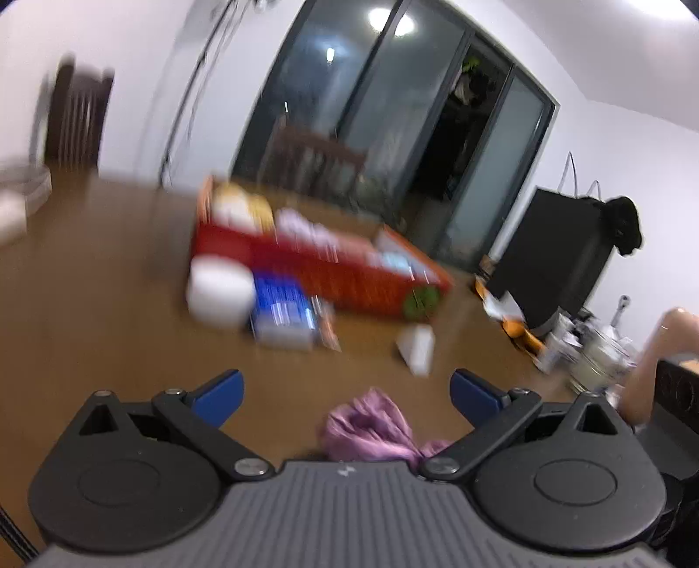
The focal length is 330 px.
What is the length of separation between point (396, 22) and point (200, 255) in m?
2.285

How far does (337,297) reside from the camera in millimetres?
374

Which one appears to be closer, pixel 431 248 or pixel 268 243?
pixel 268 243

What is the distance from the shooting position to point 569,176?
2.508 m

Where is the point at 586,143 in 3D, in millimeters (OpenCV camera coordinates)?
(2315, -1446, 2300)

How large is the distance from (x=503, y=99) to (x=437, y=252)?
4.890ft

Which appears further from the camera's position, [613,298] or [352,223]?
[613,298]

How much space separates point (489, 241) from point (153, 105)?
2866 mm

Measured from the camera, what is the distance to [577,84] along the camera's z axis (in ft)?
6.968

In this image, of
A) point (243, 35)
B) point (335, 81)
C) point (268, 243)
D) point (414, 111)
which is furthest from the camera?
point (414, 111)

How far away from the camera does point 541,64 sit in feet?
6.456

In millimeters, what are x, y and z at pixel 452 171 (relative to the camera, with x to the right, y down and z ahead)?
(849, -982, 2436)

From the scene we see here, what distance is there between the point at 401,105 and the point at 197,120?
53.76 inches

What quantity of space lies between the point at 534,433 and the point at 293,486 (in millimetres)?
73

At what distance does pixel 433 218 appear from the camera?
2.621 meters

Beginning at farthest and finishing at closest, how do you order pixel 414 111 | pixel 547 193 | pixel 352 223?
1. pixel 414 111
2. pixel 547 193
3. pixel 352 223

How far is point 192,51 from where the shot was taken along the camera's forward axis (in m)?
1.297

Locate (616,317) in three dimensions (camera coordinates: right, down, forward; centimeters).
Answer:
(209.5, 19.2, 190.8)

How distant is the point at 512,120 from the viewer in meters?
2.280

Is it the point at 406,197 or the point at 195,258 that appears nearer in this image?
the point at 195,258

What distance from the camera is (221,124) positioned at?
160.7 centimetres

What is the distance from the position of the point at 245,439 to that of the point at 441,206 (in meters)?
2.658

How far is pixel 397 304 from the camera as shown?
410 millimetres
